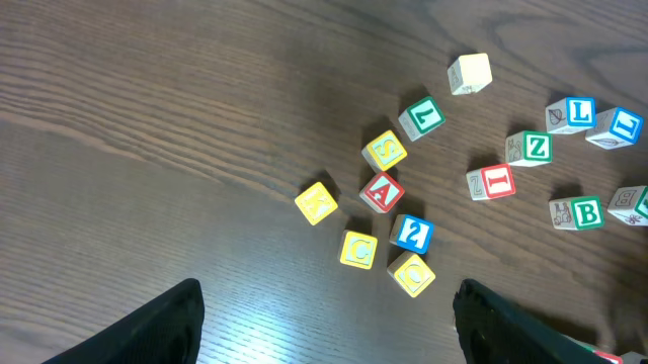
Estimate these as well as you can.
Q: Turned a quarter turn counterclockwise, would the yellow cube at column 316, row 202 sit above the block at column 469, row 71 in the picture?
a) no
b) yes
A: a
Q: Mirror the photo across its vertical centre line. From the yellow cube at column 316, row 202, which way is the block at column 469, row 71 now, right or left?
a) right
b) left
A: b
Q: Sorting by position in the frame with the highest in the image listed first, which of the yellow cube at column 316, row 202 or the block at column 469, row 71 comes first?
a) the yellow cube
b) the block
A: b
